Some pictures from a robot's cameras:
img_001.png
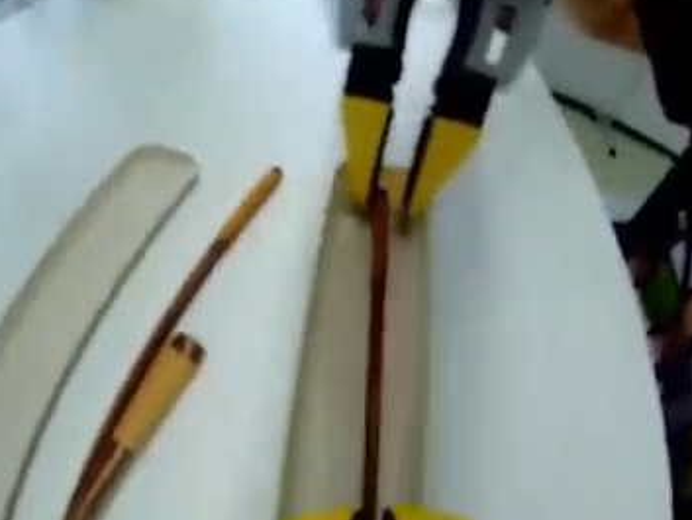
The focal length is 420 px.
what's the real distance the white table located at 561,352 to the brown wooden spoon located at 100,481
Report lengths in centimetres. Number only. 22.3
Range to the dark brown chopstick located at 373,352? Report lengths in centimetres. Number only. 16.9
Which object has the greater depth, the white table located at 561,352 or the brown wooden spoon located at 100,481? white table
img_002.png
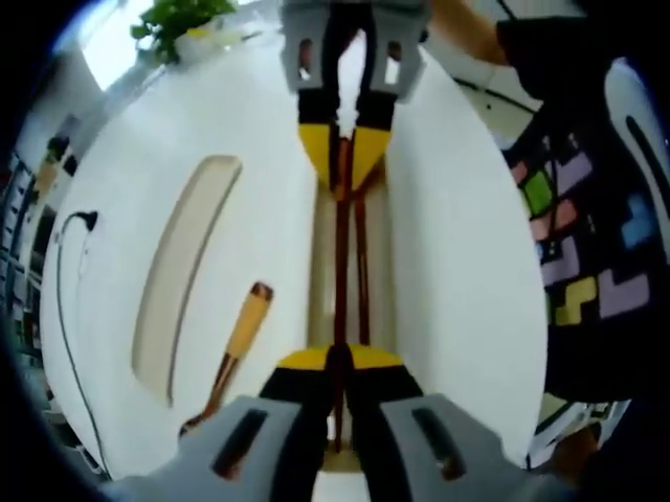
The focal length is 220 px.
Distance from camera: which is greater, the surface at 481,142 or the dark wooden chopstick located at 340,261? surface at 481,142
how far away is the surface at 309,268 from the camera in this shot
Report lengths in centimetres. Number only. 14.6
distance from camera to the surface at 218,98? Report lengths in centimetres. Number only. 24.2
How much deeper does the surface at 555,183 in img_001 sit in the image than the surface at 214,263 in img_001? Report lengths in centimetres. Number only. 9.0
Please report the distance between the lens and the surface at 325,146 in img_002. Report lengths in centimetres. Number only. 12.1
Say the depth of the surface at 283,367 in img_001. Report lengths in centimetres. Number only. 16.6
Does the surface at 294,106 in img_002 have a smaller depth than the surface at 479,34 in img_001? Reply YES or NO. NO.
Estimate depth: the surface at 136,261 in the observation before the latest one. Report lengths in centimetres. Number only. 18.9
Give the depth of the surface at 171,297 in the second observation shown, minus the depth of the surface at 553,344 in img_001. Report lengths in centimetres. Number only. -5.4
